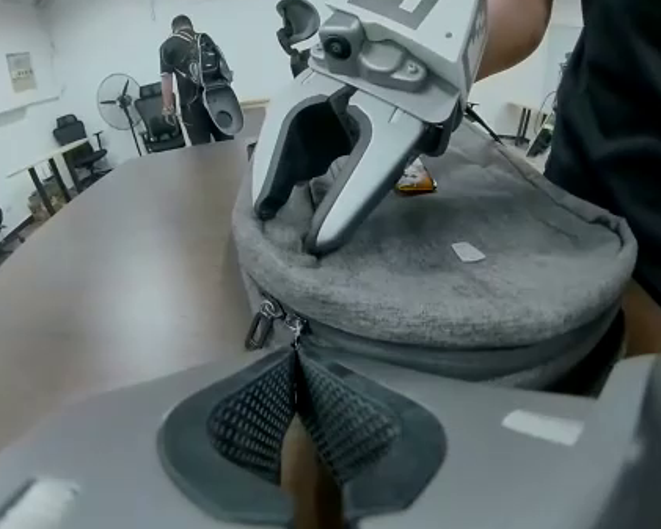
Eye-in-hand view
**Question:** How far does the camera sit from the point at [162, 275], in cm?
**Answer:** 18.1 cm

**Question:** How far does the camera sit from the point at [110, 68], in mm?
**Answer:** 1618 mm

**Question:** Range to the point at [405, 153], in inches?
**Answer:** 4.8 in

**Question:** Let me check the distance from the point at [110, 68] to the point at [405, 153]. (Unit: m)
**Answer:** 4.044 m

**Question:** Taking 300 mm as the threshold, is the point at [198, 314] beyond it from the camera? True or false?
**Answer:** False

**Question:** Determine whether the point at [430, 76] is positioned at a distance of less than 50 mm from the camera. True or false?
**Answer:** False

